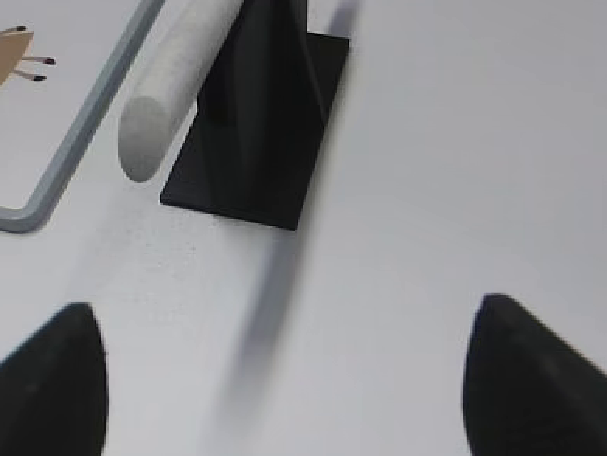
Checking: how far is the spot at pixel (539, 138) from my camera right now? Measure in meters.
about 0.453 m
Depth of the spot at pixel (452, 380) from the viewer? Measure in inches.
about 14.4 in
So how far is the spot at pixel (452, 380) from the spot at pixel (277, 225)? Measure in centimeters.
about 12.2 cm
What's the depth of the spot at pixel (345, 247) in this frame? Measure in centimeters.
about 40.7 cm
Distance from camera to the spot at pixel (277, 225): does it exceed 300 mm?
yes
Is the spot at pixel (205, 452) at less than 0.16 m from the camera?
no
